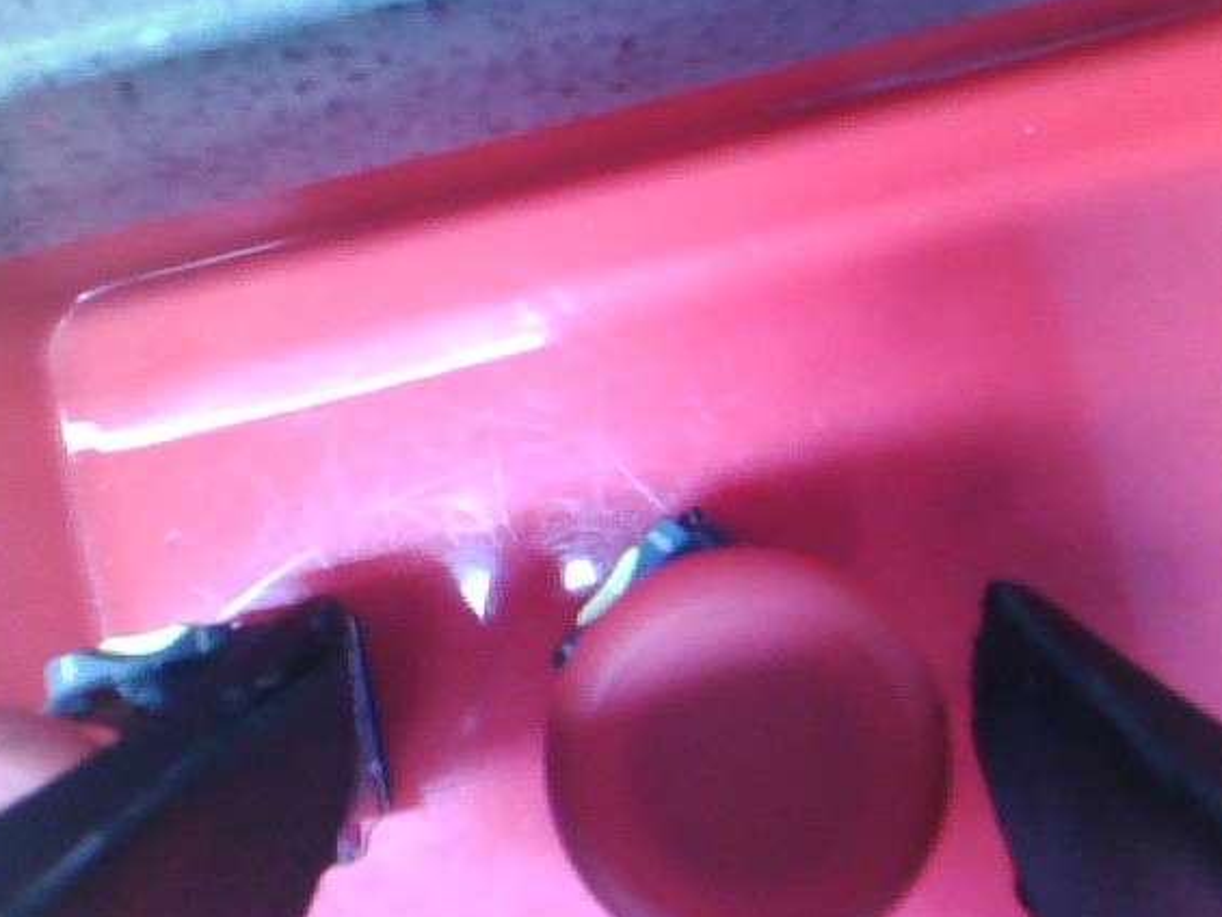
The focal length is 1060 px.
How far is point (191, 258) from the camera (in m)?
0.174
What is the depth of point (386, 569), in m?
0.173
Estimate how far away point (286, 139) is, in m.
0.112
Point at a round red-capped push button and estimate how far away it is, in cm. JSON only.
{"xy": [749, 758], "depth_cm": 9.5}
